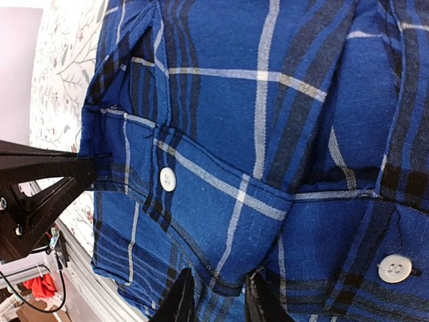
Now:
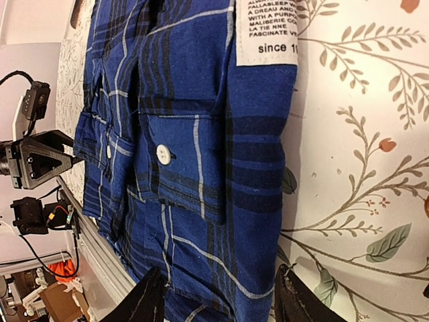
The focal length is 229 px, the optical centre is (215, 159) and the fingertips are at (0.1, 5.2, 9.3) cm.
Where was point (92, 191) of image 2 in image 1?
[113, 248]
